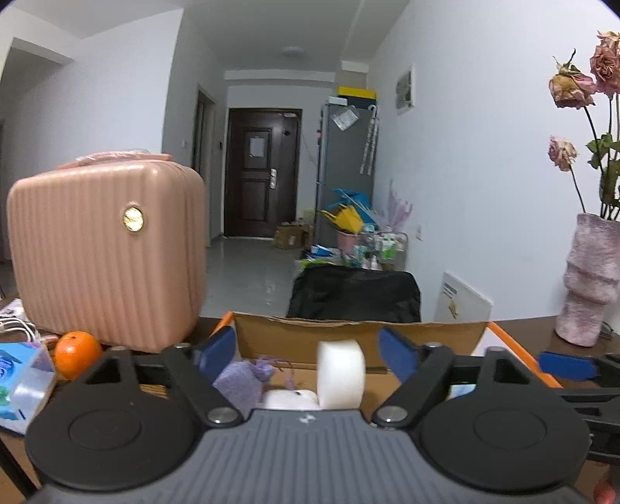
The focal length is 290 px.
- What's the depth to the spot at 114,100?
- 1.95 m
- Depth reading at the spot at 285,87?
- 3.94 m
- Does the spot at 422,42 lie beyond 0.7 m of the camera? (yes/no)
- Yes
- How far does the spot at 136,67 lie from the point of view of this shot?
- 1.89 m
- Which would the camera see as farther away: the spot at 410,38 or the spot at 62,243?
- The spot at 410,38
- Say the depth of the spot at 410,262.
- 1.81 m
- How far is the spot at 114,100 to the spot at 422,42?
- 2.64 m
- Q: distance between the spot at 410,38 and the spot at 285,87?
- 2.79 m
